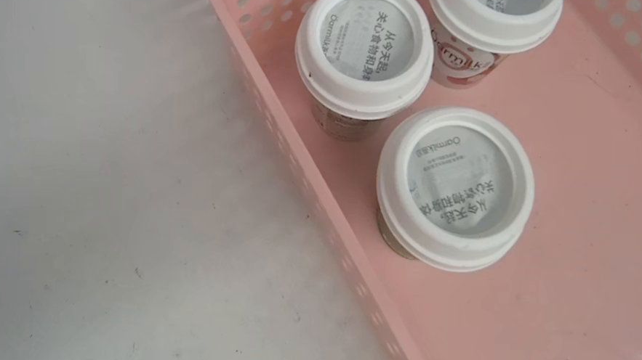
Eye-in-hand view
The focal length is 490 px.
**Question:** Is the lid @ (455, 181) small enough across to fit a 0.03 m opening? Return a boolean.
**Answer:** False

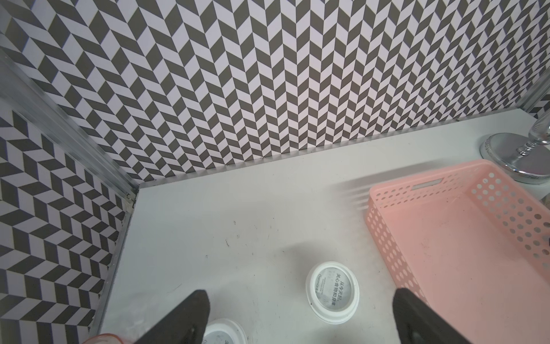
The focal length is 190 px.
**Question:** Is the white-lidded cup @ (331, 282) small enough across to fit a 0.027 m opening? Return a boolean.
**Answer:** False

